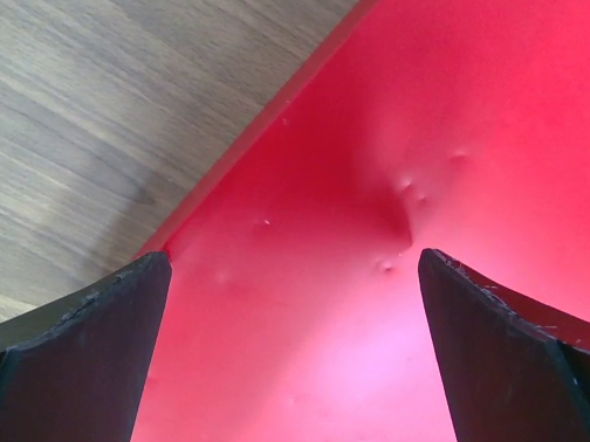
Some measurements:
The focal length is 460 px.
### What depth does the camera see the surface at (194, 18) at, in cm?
About 19.5 cm.

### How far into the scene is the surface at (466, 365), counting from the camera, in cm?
About 11.0 cm.

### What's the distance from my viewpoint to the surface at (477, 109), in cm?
About 14.6 cm.

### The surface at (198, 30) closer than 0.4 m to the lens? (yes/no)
Yes.

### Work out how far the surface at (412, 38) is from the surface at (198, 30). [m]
About 0.101 m.

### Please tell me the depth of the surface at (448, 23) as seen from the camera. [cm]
About 13.7 cm.

